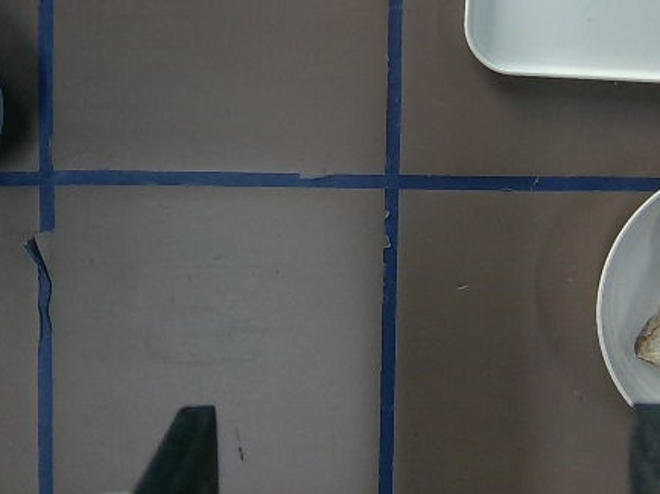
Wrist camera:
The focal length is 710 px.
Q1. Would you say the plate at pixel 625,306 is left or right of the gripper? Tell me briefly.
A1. Right!

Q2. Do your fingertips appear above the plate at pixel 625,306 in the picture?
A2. No.

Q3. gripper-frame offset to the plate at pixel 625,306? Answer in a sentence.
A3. Move 6.5 inches right, 2.8 inches down and 12.6 inches forward.

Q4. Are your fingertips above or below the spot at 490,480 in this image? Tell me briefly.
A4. The fingertips appear above the spot at 490,480 in the image.

